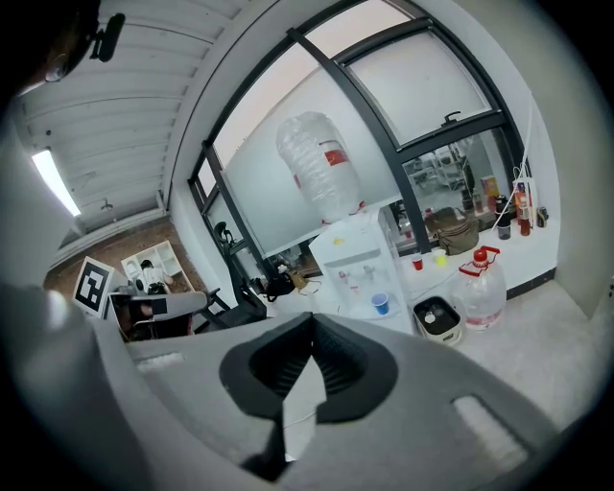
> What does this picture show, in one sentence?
A fisheye view over a gripper shows a room with a white water dispenser in front of dark-framed windows, with a large water jug, a small bin and assorted bottles nearby.
> Work out how far the blue cup @ <381, 304> is from the camera's viewpoint.
0.5 m
> Straight-line distance, the point at <249, 175> to the blue cup @ <381, 304>?
1.6 m
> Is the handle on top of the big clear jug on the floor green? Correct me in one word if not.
Red
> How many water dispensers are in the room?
Just one
